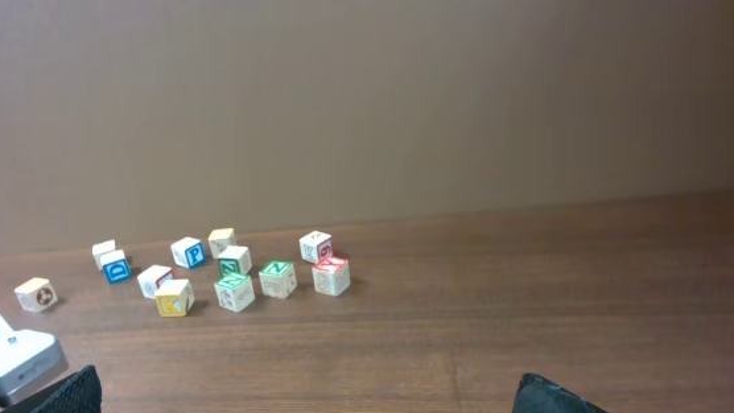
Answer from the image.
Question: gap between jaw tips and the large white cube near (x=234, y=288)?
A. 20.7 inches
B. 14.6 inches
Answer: B

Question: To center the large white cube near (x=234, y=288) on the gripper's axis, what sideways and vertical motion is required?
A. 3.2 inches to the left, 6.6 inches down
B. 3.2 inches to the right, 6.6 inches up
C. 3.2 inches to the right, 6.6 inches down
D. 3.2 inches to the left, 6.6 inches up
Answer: A

